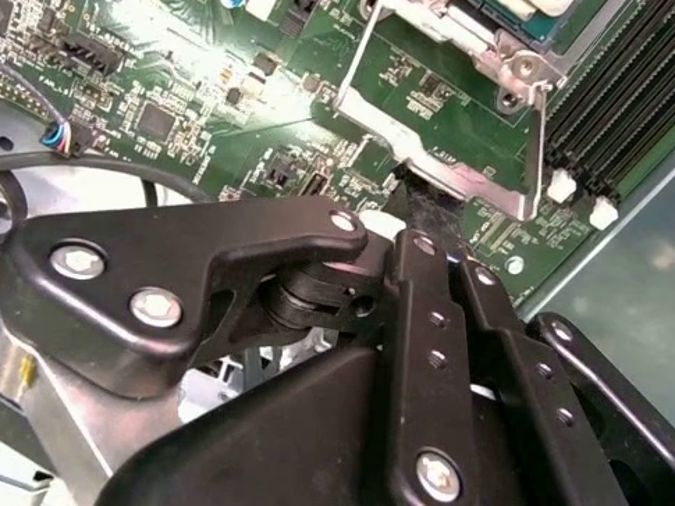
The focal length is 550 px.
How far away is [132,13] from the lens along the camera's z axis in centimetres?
18.0

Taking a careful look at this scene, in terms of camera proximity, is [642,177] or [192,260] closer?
[192,260]

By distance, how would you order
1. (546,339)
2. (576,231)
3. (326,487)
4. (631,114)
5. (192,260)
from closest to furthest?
(326,487) → (192,260) → (546,339) → (631,114) → (576,231)

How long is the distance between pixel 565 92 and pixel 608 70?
15mm

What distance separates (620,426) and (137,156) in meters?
0.179

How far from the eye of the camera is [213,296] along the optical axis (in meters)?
0.097

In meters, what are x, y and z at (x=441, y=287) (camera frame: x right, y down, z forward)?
(0.021, 0.007, 0.108)

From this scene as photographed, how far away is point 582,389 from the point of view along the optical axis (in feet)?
0.346

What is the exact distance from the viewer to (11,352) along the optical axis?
7.4 centimetres

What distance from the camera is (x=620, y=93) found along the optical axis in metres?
0.180

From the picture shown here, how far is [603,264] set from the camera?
0.666ft

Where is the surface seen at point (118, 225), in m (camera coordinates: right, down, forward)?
(-0.032, -0.004, 0.083)

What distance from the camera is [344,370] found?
0.272 ft

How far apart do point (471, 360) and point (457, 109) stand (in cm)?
11.1

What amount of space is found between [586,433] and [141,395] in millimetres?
64

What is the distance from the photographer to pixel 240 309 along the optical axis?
10.1cm

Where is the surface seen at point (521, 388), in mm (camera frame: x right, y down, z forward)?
(29, 22, 87)

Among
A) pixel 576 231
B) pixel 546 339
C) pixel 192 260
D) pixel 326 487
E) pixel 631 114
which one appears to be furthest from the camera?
pixel 576 231

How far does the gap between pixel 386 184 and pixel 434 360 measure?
0.130 meters

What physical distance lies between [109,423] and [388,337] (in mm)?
42

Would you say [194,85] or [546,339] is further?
[194,85]

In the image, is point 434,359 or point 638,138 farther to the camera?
point 638,138

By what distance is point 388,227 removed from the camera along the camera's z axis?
0.454 ft
